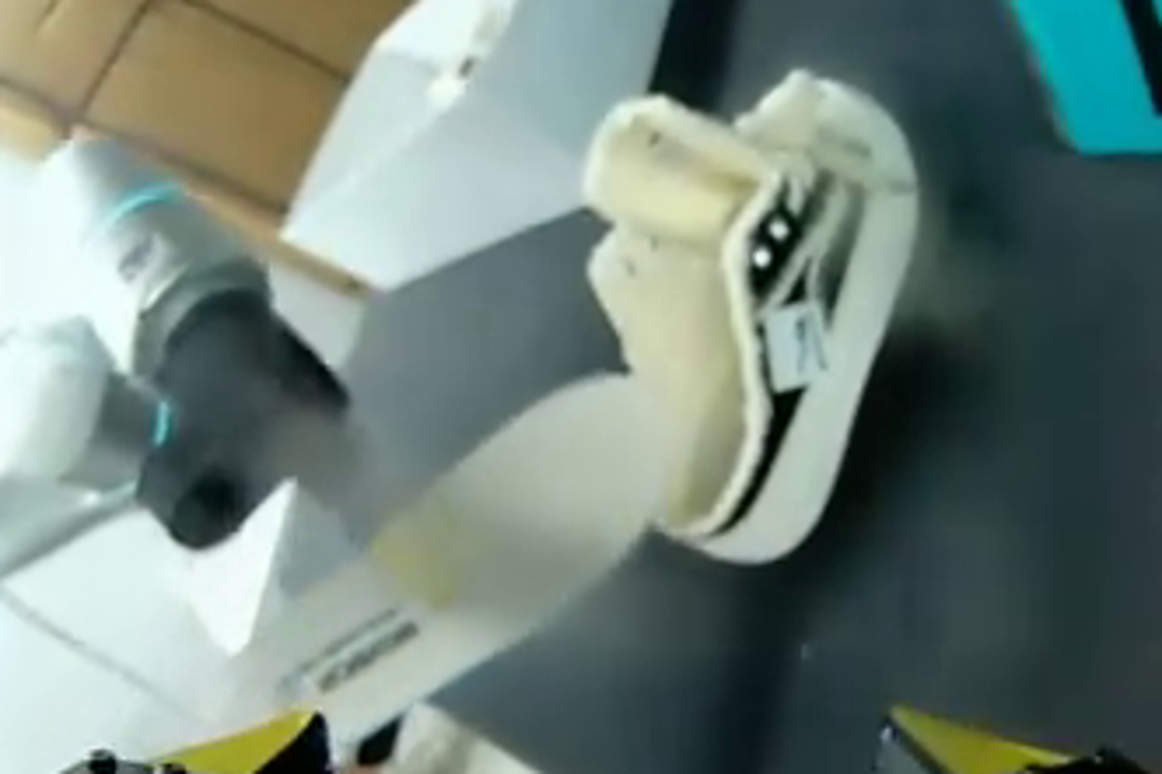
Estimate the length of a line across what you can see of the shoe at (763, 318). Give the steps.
True span ≈ 13.3 cm
Edge pixels: (615, 325), (892, 313)
Apparent span = sqrt((892 - 615)^2 + (325 - 313)^2) = 277 px
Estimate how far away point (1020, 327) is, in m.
0.282
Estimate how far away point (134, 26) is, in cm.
110.4
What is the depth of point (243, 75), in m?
1.266
